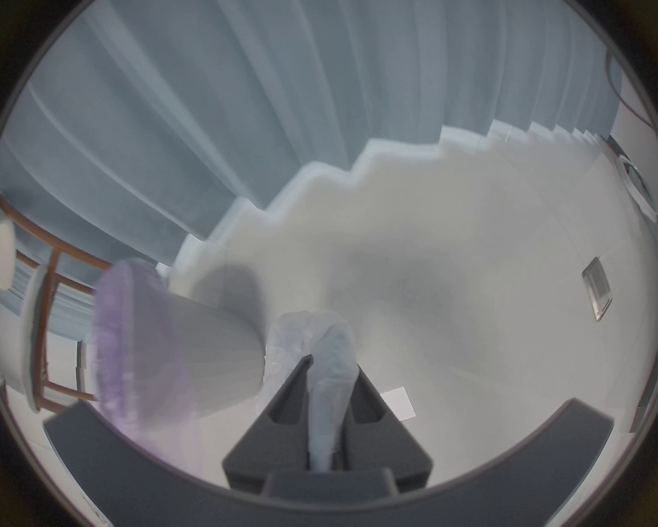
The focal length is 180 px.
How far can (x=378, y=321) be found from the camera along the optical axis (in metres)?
0.26

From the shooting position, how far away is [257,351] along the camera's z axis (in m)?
0.28

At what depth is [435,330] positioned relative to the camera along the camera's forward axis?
228 mm

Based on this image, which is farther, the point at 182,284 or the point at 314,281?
the point at 182,284

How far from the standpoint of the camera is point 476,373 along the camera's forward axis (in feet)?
0.59

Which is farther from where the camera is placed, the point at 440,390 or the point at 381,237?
the point at 381,237

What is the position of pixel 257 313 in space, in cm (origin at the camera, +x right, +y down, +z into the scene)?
(-14.0, 9.9, 33.8)

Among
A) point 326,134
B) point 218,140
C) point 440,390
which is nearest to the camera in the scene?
point 440,390

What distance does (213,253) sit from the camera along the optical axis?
454 mm

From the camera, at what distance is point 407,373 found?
0.714 ft

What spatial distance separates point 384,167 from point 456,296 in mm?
300

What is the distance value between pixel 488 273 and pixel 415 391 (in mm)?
211

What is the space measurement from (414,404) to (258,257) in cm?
40.3

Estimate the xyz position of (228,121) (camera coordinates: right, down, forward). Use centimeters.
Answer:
(-16.2, -23.4, 22.0)

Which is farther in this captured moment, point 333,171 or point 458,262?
point 333,171

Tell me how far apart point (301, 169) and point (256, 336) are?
395 mm

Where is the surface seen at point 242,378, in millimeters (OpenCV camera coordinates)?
(-125, 169, 221)

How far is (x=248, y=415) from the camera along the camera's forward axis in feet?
0.87

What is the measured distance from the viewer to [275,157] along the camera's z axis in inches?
12.88

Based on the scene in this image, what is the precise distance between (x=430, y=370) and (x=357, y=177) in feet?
1.28

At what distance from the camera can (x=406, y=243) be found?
290 millimetres

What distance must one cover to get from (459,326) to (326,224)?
0.978 ft

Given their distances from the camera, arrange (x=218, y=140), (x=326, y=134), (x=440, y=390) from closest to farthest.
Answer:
1. (x=440, y=390)
2. (x=218, y=140)
3. (x=326, y=134)
